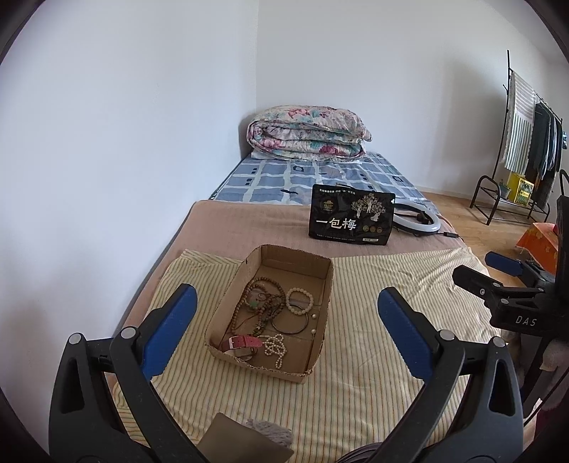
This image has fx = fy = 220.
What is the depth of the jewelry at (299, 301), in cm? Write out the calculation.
Real size: about 5.8 cm
Opposite edges: (287, 292), (310, 309)
Apparent size = sqrt((310 - 287)^2 + (309 - 292)^2) = 29 px
Depth = focal length * real size / apparent size = 220 * 5.8 / 29 = 44.0 cm
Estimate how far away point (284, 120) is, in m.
1.135
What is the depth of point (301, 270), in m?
0.482
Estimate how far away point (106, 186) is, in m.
0.310
